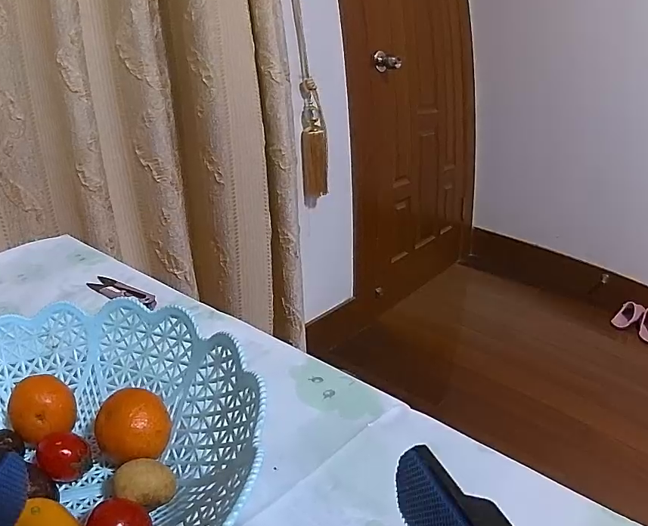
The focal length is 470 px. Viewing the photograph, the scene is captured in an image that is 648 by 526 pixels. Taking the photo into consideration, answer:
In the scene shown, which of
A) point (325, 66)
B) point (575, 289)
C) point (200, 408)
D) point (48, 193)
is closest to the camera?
point (200, 408)

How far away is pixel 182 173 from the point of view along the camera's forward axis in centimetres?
91.1

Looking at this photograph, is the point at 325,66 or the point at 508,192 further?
the point at 508,192

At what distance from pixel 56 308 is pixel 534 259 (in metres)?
2.300

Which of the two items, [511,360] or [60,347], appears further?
[511,360]

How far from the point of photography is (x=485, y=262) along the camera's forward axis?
2378 millimetres

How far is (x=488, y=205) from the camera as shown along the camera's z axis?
7.505 feet

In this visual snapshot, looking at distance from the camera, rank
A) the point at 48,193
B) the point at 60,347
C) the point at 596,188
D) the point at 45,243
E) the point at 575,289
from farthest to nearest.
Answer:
the point at 575,289, the point at 596,188, the point at 48,193, the point at 45,243, the point at 60,347

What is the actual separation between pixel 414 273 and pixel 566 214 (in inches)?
33.25

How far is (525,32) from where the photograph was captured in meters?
1.853

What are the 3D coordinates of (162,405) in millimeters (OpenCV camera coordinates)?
(-74, 67, 201)

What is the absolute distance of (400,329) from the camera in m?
1.808

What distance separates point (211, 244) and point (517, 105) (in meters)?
1.757

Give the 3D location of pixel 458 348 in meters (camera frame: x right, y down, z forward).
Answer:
(0.515, 0.303, 1.682)

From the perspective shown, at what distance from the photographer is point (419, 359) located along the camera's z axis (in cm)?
162.0

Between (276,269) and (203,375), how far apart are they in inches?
33.50

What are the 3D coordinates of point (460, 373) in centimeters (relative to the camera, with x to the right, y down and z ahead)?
(49.0, 36.4, 154.6)

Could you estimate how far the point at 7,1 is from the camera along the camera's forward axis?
22.59 inches

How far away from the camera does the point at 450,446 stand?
0.731 feet

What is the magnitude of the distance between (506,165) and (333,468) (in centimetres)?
223.1

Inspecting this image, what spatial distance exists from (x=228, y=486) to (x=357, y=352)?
4.987 feet

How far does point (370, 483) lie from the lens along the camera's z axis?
0.198 metres

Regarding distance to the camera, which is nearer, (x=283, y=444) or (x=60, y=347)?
(x=283, y=444)
